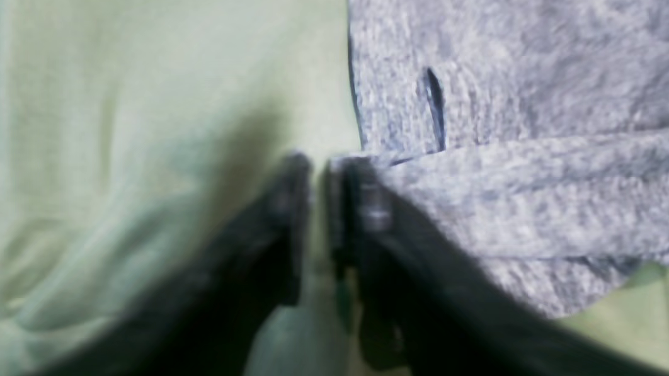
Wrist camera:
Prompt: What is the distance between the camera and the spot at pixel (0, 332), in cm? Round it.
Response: 10 cm, roughly.

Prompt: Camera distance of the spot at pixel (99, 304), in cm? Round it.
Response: About 10 cm from the camera.

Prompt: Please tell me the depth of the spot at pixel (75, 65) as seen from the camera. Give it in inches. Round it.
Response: Depth: 4 in.

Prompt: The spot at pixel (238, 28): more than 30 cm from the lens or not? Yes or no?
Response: no

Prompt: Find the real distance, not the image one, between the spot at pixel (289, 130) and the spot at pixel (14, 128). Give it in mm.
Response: Straight line: 88 mm.

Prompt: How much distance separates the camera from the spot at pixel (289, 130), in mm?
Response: That's 113 mm.

